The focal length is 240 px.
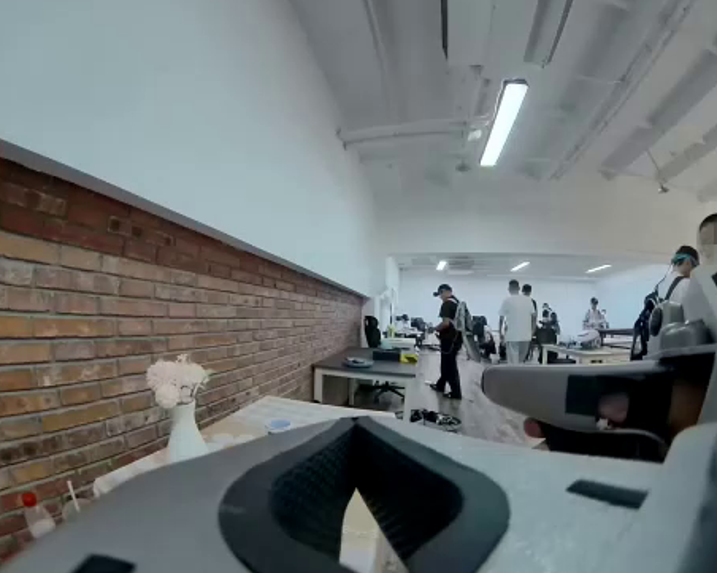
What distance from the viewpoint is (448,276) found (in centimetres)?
528.7

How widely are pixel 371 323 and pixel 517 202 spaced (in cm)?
280.0

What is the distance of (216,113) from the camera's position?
680 millimetres

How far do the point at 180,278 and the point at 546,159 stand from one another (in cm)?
408.5

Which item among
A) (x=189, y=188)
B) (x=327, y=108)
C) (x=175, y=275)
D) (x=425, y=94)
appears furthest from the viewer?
(x=425, y=94)

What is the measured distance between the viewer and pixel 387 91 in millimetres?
1881

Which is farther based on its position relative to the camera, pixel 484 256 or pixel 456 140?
pixel 484 256

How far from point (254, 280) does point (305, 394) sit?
39.63 inches

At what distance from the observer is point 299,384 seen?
159.0cm

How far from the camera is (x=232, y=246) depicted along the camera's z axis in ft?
3.265

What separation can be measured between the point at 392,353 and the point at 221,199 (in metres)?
1.772

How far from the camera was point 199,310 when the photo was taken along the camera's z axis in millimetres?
810

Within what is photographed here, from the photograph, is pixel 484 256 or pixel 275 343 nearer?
pixel 275 343

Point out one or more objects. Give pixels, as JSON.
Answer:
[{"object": "cup", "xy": [281, 426]}]

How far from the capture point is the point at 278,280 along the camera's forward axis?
1.373 metres

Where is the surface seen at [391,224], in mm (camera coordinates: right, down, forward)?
(487, -928, 3542)

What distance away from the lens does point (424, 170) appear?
3.079 meters

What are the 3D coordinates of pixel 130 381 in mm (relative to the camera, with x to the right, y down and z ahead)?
(-678, 276, 514)
